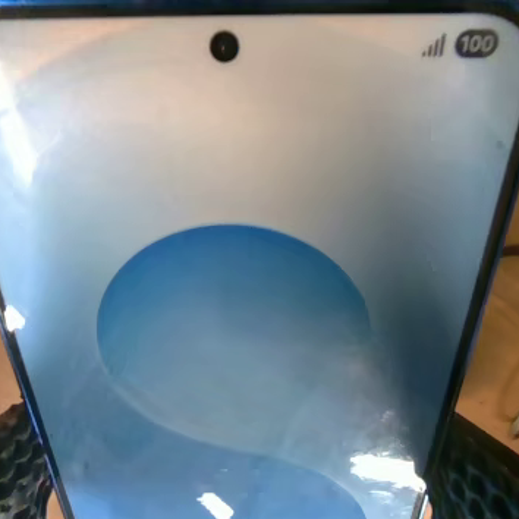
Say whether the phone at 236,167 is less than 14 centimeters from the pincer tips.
yes
